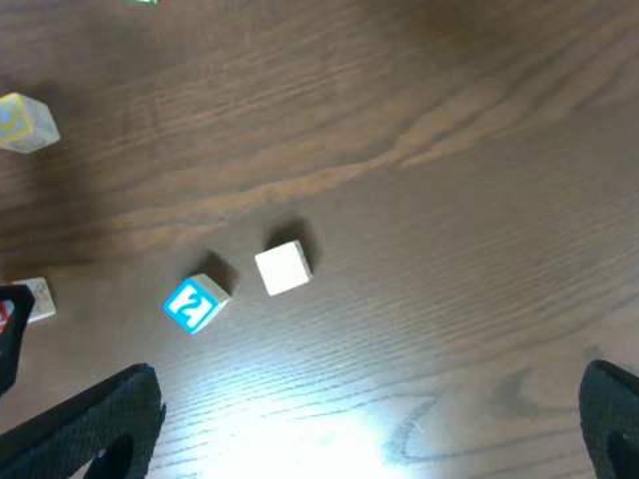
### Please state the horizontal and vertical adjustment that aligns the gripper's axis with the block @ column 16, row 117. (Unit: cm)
left 24.3, up 2.4

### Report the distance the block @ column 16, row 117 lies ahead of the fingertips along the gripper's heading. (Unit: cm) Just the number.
23.2

